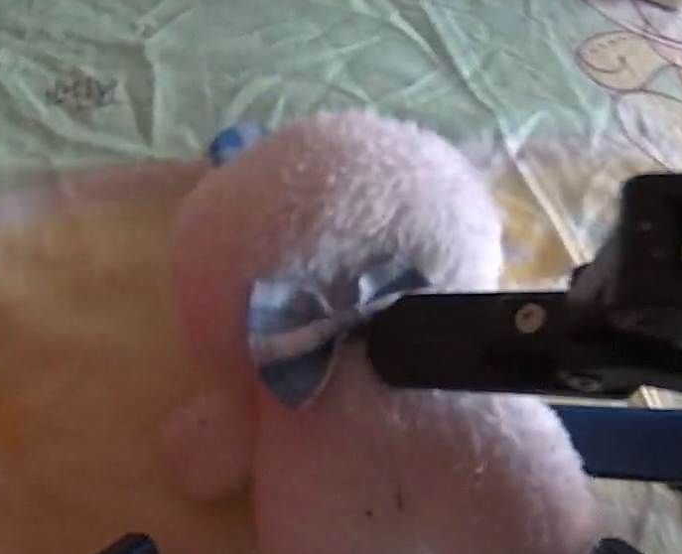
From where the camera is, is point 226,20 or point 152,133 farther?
point 226,20

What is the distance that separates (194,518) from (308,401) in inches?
2.00

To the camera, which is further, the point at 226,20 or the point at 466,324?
the point at 226,20

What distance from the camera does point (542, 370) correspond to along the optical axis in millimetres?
116

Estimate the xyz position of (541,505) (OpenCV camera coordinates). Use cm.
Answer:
(3.9, 4.4, 13.6)

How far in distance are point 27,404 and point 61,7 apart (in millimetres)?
203

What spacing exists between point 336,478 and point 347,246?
0.05m

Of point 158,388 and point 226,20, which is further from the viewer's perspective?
point 226,20

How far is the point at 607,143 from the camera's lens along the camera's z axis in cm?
27.6

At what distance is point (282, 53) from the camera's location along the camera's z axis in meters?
0.29

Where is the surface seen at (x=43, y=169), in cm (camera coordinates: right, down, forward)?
(-10.3, -3.9, 24.2)

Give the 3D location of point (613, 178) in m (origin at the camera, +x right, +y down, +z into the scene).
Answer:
(0.101, -0.039, 0.263)

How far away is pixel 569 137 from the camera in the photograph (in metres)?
0.28

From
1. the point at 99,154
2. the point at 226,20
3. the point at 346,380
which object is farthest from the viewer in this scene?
the point at 226,20

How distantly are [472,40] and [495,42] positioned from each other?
1.1cm

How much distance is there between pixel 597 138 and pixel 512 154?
0.134 feet

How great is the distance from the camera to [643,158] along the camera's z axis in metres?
0.27

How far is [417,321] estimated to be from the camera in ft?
0.42

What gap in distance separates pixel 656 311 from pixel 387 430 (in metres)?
0.07

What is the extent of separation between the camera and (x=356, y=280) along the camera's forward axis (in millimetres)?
151

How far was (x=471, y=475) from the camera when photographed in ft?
0.45

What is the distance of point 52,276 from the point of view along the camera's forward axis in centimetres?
21.5

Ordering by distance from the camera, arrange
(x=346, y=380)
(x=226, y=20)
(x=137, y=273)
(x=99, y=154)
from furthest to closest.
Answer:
(x=226, y=20)
(x=99, y=154)
(x=137, y=273)
(x=346, y=380)
